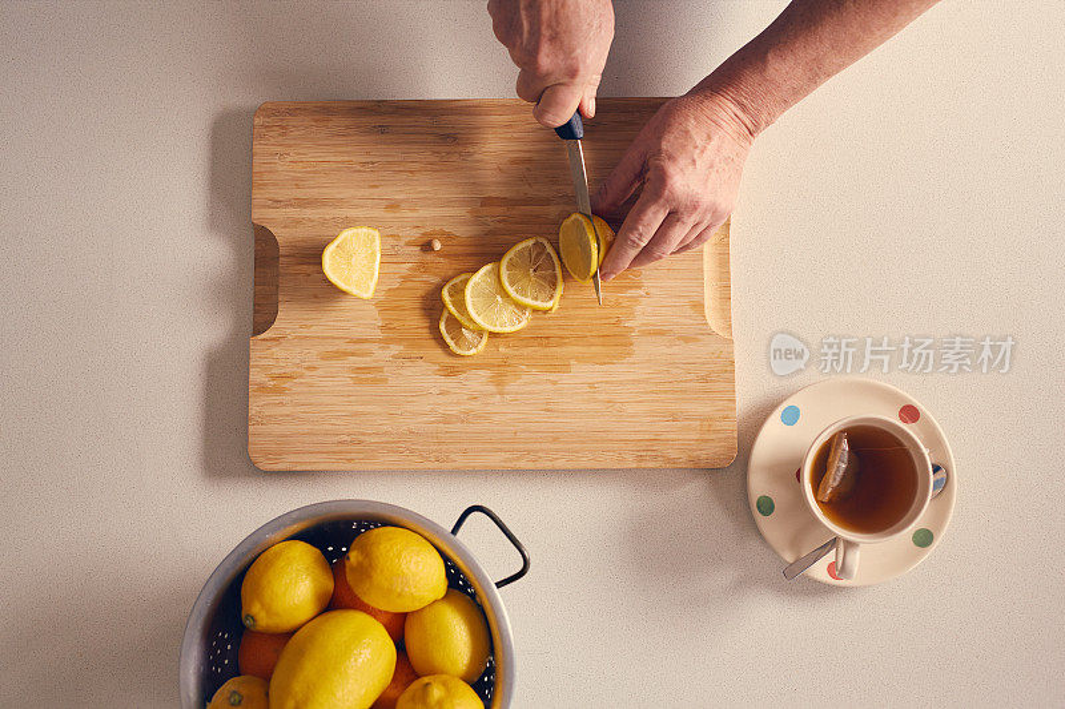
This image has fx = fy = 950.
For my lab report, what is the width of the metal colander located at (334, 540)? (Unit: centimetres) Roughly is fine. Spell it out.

Twenty-two centimetres.

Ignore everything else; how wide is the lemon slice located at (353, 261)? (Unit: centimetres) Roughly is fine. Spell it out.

Four centimetres.

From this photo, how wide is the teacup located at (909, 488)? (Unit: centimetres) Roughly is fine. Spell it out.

Nine centimetres.

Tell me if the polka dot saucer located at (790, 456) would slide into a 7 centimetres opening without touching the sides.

No.

